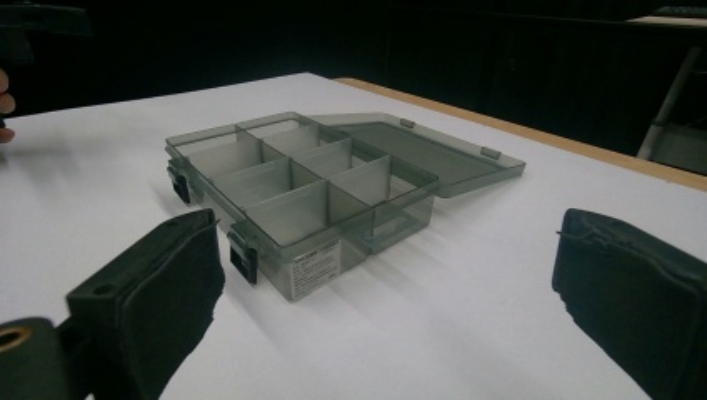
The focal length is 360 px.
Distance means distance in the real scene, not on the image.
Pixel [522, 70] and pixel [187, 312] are 174.1cm apart.
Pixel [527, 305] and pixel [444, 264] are 5.4cm apart.
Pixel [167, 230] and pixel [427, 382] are 14.0cm apart.
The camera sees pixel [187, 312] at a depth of 7.4cm.
